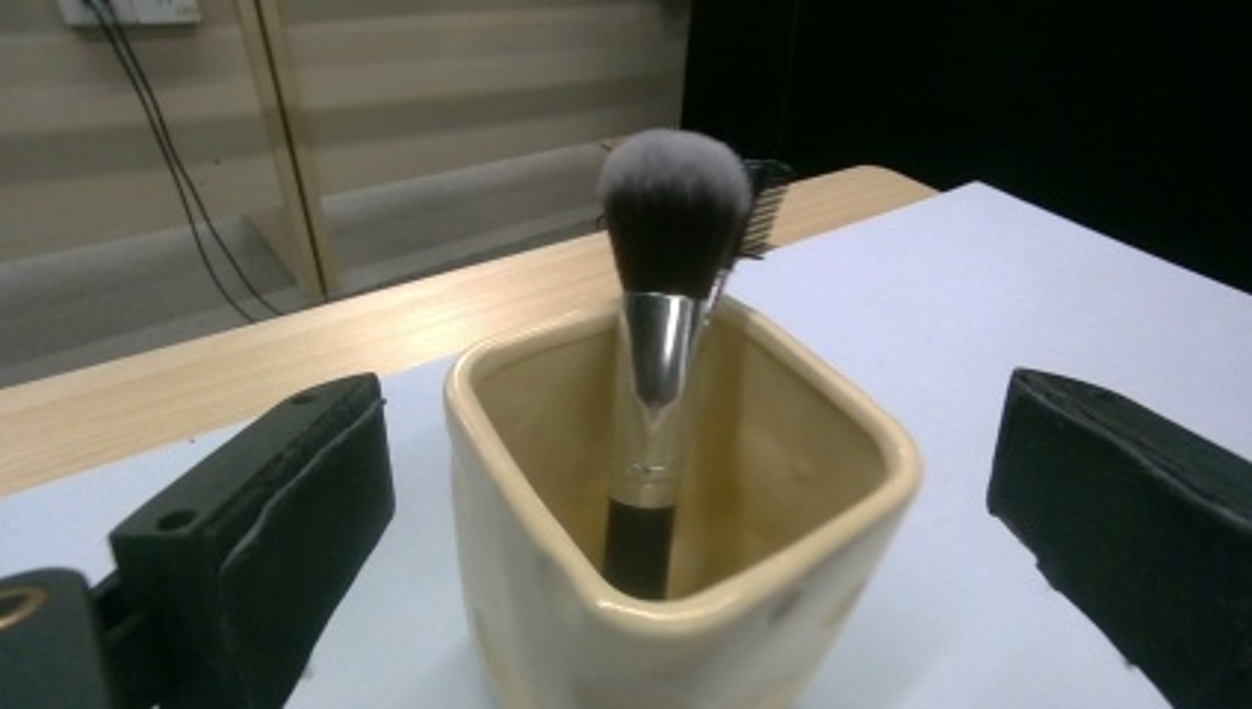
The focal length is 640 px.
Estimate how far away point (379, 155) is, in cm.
134.0
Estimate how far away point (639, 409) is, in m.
0.151
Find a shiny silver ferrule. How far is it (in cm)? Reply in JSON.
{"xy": [662, 317], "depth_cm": 14.9}
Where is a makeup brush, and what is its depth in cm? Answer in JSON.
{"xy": [674, 190], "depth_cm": 14.2}
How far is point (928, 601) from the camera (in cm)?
22.8
